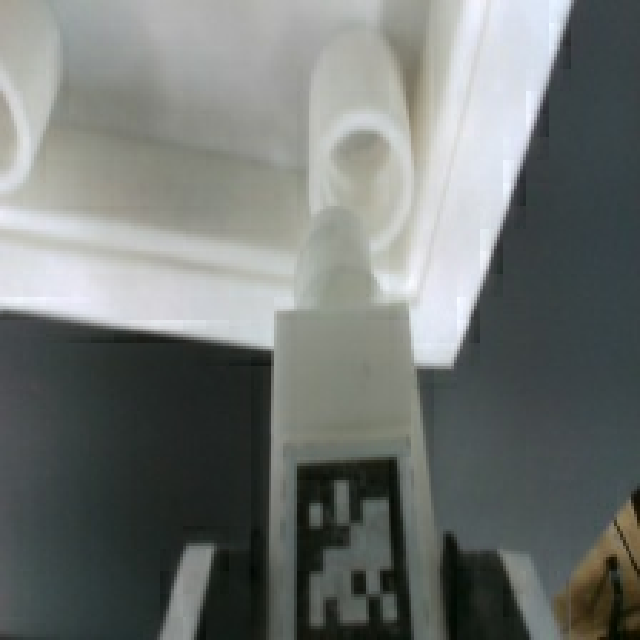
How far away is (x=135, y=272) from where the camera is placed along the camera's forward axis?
158 millimetres

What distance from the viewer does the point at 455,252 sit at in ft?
0.506

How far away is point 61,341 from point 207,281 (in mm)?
106

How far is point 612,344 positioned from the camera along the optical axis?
220 mm

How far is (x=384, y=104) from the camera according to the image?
135 millimetres

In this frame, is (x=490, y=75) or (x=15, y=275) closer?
(x=490, y=75)

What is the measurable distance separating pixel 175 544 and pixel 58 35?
0.728 feet

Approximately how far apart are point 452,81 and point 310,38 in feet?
0.161

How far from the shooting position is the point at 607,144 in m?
0.170

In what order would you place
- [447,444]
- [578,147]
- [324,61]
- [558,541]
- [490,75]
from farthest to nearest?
[558,541] → [447,444] → [578,147] → [324,61] → [490,75]

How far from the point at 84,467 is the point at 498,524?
10.33 inches

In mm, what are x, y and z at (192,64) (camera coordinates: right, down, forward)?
(-45, -48, 153)

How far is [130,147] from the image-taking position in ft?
0.536

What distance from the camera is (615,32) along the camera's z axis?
0.493 ft

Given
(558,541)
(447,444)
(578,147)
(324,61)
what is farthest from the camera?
(558,541)

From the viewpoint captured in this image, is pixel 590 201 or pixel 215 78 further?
pixel 590 201

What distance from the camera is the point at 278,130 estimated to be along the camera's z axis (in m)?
0.164

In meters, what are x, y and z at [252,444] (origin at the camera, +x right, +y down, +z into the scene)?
(-0.042, 0.042, 0.261)

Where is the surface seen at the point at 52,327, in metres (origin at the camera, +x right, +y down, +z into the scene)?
(-0.129, 0.003, 0.216)

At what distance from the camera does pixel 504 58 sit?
123 mm

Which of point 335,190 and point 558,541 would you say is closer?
point 335,190

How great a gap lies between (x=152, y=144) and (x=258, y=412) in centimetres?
10.8

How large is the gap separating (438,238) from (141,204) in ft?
0.332
